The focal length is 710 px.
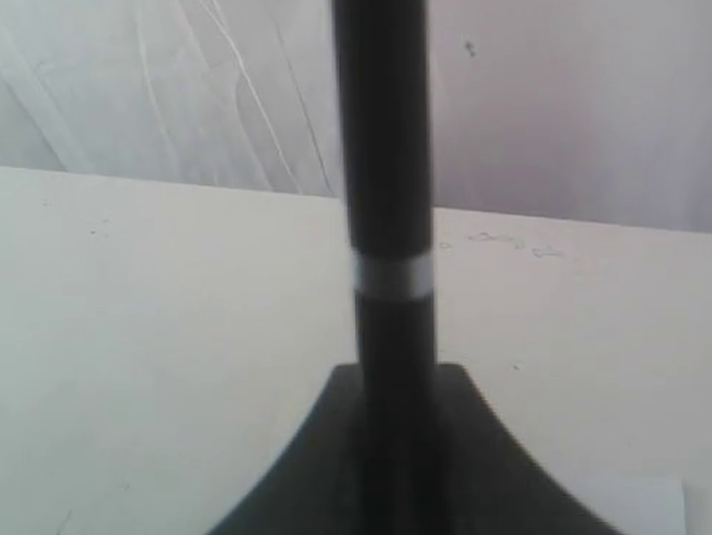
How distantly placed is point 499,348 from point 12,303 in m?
0.41

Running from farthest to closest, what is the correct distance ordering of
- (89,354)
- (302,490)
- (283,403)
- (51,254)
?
(51,254) > (89,354) > (283,403) > (302,490)

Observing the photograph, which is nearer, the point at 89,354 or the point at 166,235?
the point at 89,354

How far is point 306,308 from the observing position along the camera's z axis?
0.51m

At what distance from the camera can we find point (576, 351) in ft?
1.37

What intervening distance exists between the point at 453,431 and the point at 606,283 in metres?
0.38

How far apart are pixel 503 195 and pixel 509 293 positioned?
0.18 meters

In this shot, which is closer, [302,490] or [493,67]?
[302,490]

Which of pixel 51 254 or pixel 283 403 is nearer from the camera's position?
pixel 283 403

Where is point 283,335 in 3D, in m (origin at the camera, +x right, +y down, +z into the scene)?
(-0.050, 0.047, 0.496)

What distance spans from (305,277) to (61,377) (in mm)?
185

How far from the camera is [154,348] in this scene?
522mm

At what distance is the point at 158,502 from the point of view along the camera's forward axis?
42.2cm

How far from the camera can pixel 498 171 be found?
0.61 meters

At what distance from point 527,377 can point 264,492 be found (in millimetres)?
350

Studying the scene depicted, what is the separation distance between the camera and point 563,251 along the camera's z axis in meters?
0.48

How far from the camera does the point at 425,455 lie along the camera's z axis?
9.5cm

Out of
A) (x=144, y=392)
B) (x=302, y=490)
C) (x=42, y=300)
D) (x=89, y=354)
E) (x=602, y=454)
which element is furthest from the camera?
(x=42, y=300)

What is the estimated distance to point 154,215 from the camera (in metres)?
0.66

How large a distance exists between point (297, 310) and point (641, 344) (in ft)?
0.75

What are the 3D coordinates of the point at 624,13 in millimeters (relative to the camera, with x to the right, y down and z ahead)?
(180, -171, 468)

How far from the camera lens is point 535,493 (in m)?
0.08

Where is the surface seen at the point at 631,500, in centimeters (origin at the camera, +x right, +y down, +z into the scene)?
(13.2, 11.1, 34.5)
